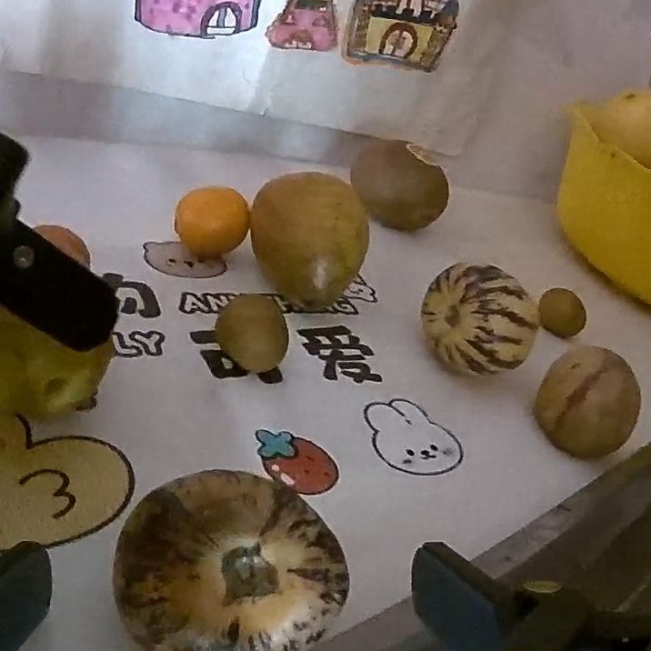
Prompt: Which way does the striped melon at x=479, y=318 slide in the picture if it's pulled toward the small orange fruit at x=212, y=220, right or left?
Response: Left

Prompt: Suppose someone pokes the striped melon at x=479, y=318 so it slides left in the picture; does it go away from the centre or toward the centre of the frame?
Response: Toward the centre

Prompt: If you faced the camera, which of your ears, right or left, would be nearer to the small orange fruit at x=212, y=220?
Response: Right

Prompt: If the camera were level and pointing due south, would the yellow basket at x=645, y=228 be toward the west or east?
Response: West

